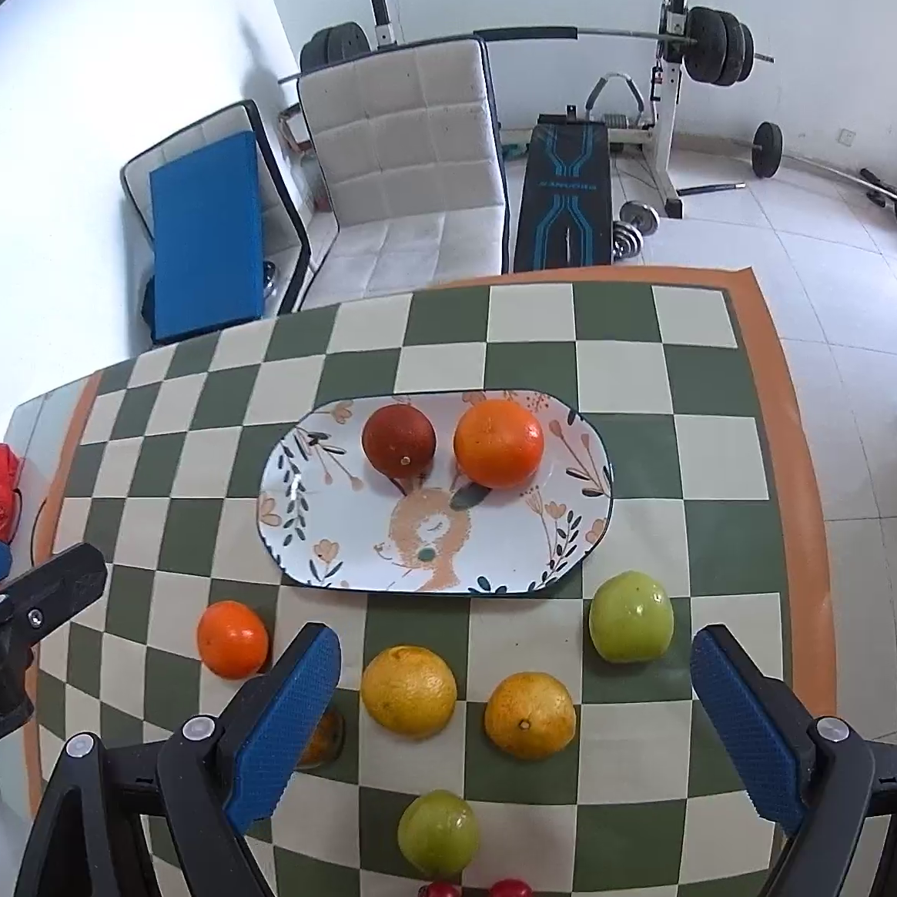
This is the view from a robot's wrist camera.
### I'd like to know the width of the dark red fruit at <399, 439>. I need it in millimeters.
About 53 mm

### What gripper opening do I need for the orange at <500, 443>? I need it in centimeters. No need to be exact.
About 6 cm

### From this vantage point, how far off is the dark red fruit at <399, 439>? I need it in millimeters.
About 318 mm

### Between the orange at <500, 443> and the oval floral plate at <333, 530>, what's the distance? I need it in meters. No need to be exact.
About 0.15 m

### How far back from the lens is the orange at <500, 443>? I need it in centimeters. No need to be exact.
About 31 cm

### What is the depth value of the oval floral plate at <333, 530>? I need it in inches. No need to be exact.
About 14 in

